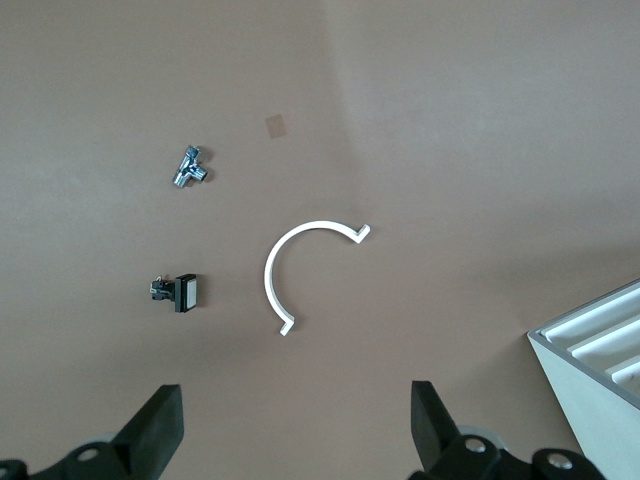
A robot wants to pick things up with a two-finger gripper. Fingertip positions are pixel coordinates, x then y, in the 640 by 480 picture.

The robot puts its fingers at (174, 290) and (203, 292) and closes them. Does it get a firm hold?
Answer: Yes

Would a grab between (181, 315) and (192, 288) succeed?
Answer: No

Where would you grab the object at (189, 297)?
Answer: [[172, 279], [202, 300]]

